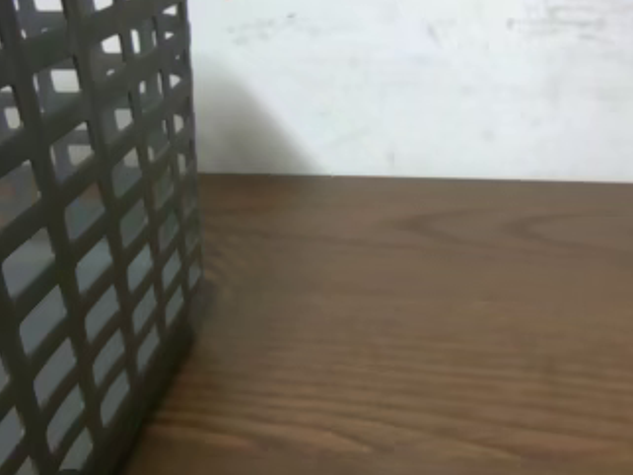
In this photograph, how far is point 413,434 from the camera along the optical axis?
325mm

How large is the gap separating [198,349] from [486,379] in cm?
17.7

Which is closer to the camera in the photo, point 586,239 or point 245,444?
point 245,444

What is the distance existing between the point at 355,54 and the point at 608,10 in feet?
0.695

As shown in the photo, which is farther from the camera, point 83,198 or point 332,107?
point 332,107

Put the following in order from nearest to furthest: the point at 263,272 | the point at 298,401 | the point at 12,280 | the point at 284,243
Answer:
the point at 12,280 < the point at 298,401 < the point at 263,272 < the point at 284,243

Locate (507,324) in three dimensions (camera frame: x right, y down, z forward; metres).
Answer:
(0.123, 0.056, 0.400)

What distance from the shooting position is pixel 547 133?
0.563 m

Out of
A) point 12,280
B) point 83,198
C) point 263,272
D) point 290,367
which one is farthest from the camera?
point 263,272

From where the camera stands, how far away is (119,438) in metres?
0.304

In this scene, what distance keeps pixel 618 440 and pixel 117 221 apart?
10.28 inches

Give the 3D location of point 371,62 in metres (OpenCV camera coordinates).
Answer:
(0.049, -0.152, 0.564)

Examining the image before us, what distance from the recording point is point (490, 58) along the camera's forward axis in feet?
1.779

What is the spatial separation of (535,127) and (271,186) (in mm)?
248

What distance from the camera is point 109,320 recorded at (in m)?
0.276

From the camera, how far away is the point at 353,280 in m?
0.460

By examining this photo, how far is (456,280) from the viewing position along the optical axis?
1.474 feet

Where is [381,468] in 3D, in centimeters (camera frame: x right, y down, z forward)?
(3.2, 11.4, 30.8)

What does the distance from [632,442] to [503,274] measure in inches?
6.57

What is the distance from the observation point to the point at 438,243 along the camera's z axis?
497 mm

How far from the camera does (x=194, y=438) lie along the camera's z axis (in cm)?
33.8

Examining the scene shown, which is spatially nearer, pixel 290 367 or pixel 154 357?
pixel 154 357

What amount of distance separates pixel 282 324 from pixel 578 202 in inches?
11.53
